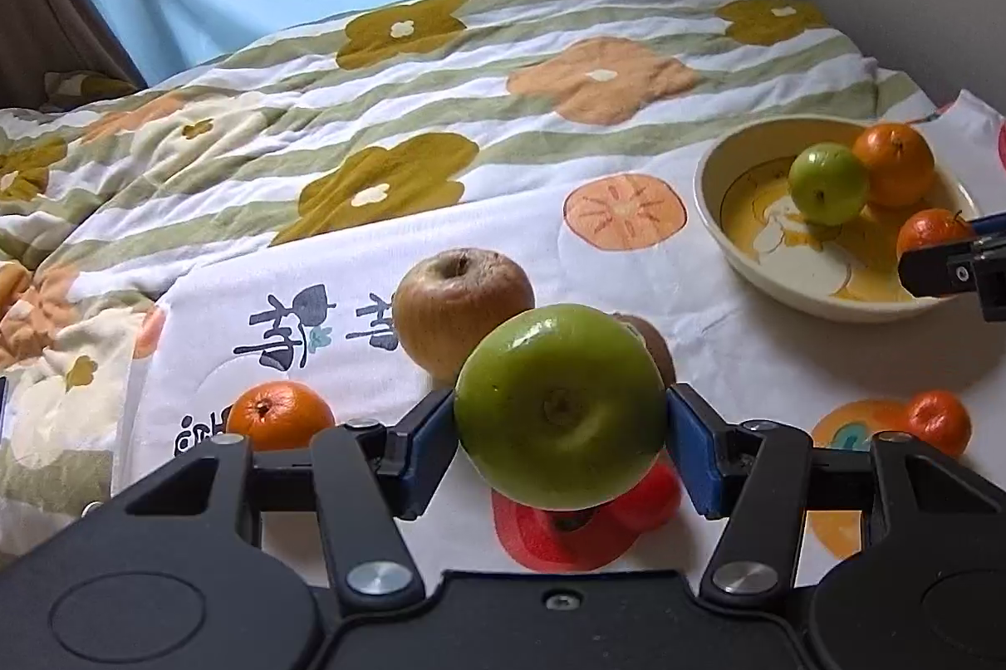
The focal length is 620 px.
- Tell me how wide the green apple at (561, 397) is. Measure in inches.
- 1.8 inches
- Checking: how far is the orange at (280, 416) from my camera right now, in inches?
- 10.5 inches
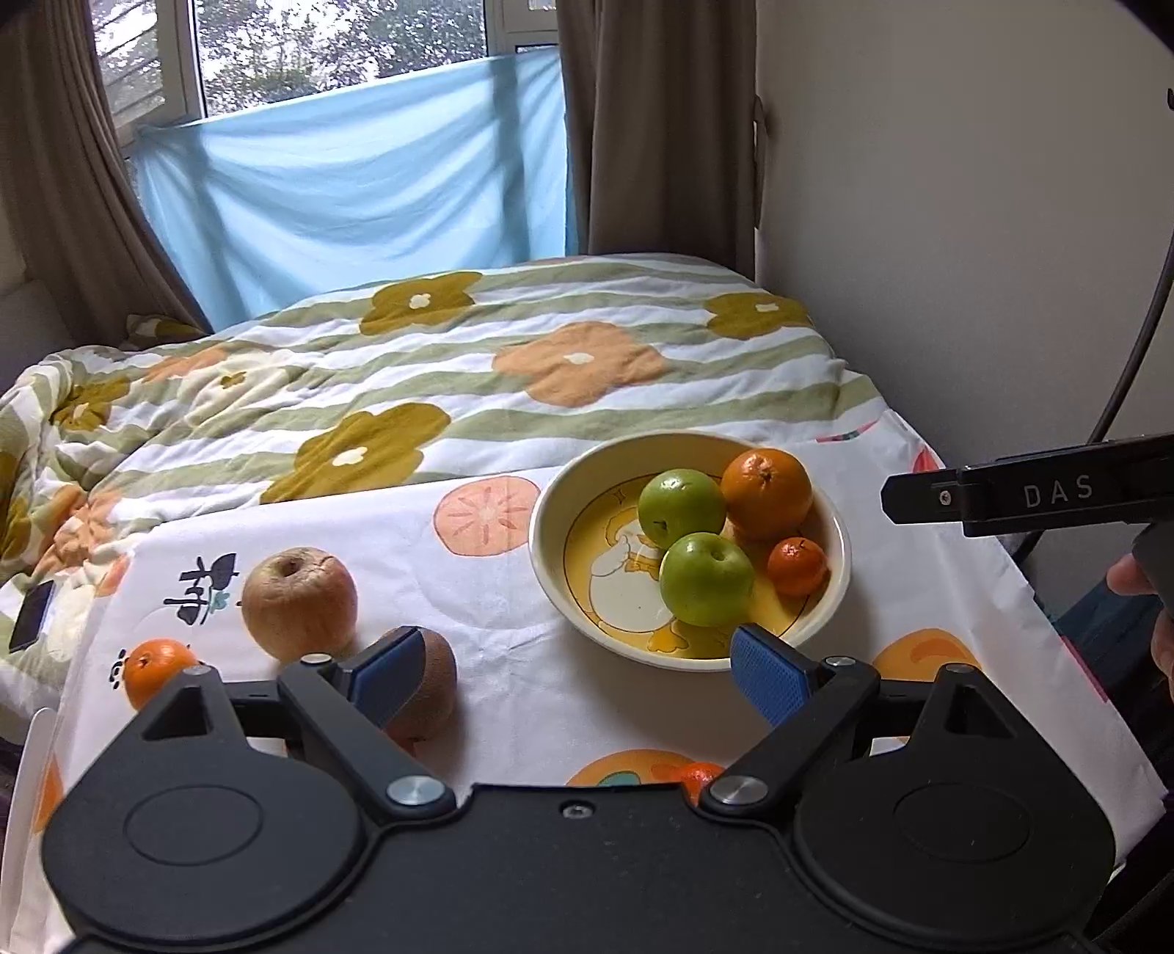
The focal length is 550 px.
- Checking: how far is the cloth at (658, 78) from my camera right now, in inches?
- 41.3 inches
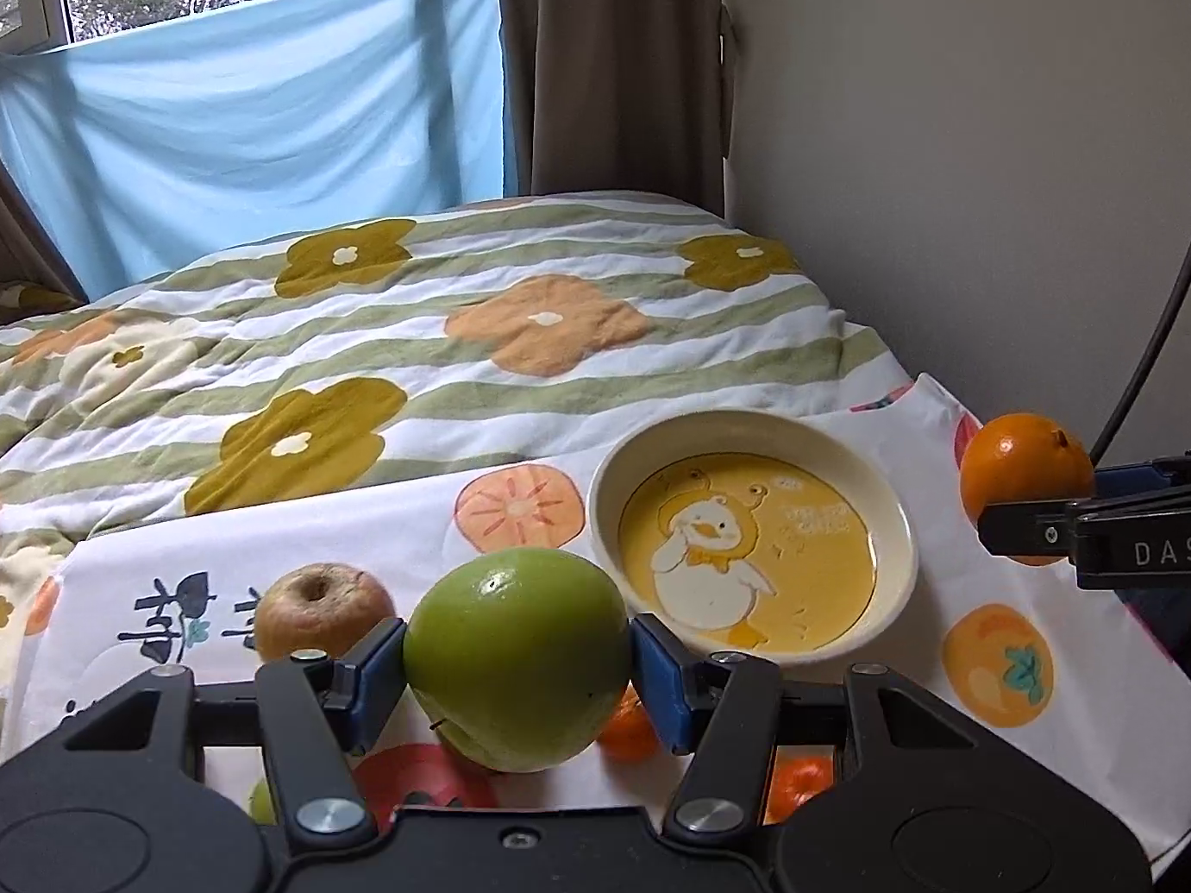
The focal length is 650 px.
- Checking: how far is the green apple at (519, 647) from my camera right now, in inches?
- 4.9 inches
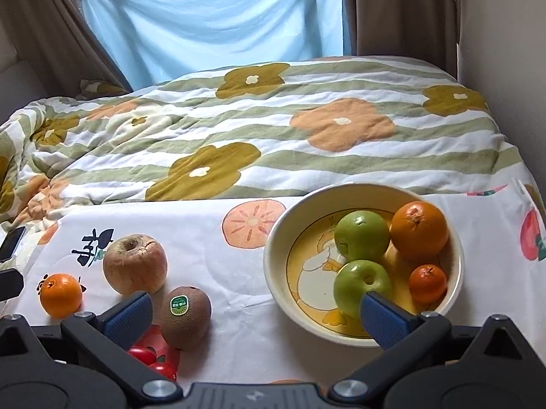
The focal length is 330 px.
- Checking: how far is the brown kiwi at (184, 318) from my camera right now, in inches?
- 11.2 inches
